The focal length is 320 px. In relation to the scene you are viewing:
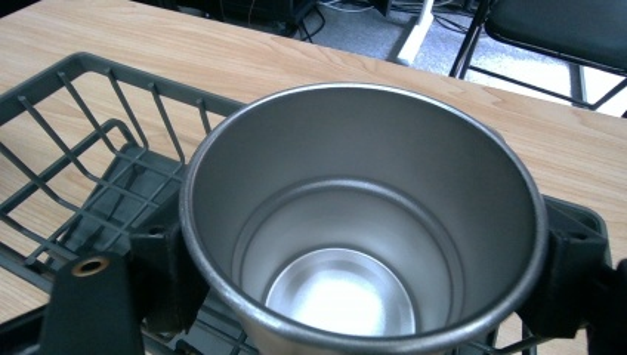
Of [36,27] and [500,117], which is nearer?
[500,117]

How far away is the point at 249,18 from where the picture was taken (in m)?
1.47

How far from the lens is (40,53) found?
34.1 centimetres

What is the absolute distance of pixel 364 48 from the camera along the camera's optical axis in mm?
1527

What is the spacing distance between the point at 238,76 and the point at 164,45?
4.27 inches

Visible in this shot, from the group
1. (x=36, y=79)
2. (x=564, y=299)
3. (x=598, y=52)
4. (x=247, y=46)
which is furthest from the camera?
(x=598, y=52)

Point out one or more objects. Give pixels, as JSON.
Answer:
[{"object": "steel cup", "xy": [355, 215]}]

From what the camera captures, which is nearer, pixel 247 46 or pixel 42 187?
pixel 42 187

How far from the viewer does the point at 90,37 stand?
1.194ft

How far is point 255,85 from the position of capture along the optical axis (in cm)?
31.2

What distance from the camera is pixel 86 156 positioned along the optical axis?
9.88 inches

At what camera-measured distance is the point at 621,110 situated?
1.19 metres

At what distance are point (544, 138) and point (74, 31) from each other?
1.656 feet

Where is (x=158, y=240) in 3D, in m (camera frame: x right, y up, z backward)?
(-0.031, -0.013, -0.064)

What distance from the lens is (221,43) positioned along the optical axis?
0.36 meters

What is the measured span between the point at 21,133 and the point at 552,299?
358 mm

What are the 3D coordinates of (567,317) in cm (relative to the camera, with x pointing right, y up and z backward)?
(5.3, -2.9, -6.6)

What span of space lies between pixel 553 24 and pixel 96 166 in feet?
3.14
